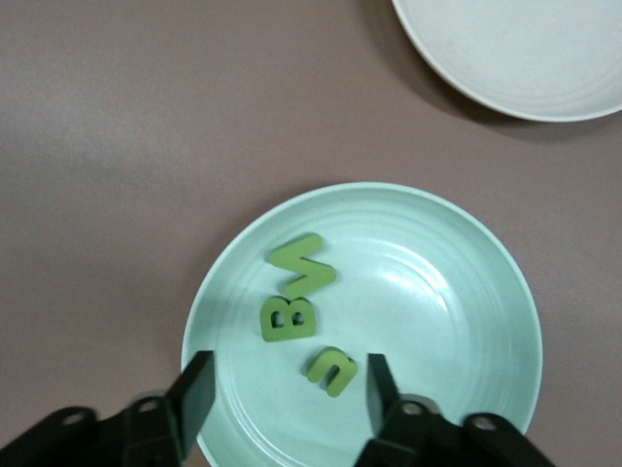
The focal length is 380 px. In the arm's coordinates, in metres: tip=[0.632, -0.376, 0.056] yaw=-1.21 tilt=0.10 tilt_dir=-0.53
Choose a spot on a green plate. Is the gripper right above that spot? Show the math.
Green plate: at (429, 292)
Going straight down, the gripper lands at: (288, 342)
Offset right in the picture: about 0.084 m
Offset up in the picture: about 0.027 m
Picture right, in the arm's axes = (cos(yaw), sin(yaw)) = (cos(-1.21), sin(-1.21)) = (0.353, -0.936)
Picture up, in the arm's axes = (-sin(yaw), cos(yaw)) = (0.936, 0.353)
Move = offset right * picture right + offset up * picture up = 0.084 * (0.353, -0.936) + 0.027 * (0.936, 0.353) = (0.055, -0.069) m
Target = tip + move = (0.632, -0.376) + (0.055, -0.069) = (0.687, -0.445) m
Distance to move = sqrt(0.055^2 + (-0.069)^2) = 0.088 m
Lined up (within 0.02 m)? 0.088 >= 0.02, so no
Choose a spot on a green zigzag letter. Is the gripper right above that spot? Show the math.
Green zigzag letter: at (288, 257)
Going straight down, the gripper lands at: (288, 342)
Offset right in the picture: about 0.001 m
Offset up in the picture: about 0.050 m
Picture right, in the arm's axes = (cos(yaw), sin(yaw)) = (cos(-1.21), sin(-1.21)) = (0.353, -0.936)
Picture up, in the arm's axes = (-sin(yaw), cos(yaw)) = (0.936, 0.353)
Move = offset right * picture right + offset up * picture up = 0.001 * (0.353, -0.936) + 0.050 * (0.936, 0.353) = (0.047, 0.017) m
Target = tip + move = (0.632, -0.376) + (0.047, 0.017) = (0.679, -0.359) m
Distance to move = sqrt(0.047^2 + 0.017^2) = 0.050 m
Lined up (within 0.02 m)? 0.050 >= 0.02, so no
